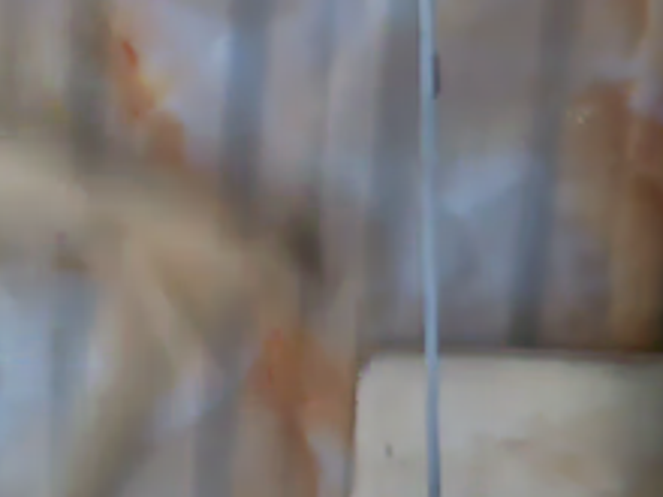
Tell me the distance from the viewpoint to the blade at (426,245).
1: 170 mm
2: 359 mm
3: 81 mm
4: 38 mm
2
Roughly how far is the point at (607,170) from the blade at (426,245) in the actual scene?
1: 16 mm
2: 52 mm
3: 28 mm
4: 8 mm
2
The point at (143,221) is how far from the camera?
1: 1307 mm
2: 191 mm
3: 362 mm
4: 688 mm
3
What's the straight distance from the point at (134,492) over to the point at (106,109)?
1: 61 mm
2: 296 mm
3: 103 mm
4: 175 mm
3
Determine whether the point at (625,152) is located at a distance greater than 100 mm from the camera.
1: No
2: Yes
2
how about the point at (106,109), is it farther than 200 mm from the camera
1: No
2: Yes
2
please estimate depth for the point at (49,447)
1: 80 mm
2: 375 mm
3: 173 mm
2
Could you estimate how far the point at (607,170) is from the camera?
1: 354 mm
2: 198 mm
1
